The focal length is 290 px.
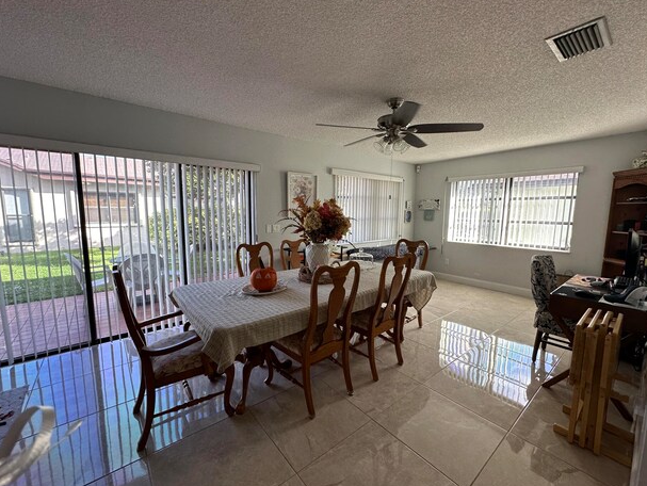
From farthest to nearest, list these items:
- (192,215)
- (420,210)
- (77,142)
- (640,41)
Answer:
(420,210) → (192,215) → (77,142) → (640,41)

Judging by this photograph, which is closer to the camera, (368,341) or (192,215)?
(368,341)

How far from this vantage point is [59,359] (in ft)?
8.64

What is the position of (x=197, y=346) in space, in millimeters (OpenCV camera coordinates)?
(-832, 687, 1902)

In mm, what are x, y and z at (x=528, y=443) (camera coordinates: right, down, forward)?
(1257, 1236, 1791)

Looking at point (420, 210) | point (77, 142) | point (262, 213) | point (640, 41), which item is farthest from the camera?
point (420, 210)

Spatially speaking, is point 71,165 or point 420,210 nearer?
point 71,165

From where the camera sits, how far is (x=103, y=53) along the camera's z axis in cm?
198

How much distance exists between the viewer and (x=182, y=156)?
321 cm

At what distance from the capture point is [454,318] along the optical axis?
12.2ft

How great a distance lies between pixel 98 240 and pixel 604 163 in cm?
614

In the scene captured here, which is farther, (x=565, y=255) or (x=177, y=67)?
(x=565, y=255)

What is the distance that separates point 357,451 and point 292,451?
0.39 m

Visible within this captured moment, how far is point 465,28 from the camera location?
1.67 metres

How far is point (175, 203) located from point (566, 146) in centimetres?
530

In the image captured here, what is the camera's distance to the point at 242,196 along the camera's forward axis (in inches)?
149

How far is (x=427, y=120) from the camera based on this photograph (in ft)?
10.7

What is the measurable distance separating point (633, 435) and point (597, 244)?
3.13 metres

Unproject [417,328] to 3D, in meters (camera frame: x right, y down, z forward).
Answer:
(1.10, 1.01, 3.41)

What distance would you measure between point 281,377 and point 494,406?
162 centimetres

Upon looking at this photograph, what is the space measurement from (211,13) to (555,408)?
133 inches

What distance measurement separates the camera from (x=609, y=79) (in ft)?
7.33

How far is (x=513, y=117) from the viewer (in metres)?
3.13
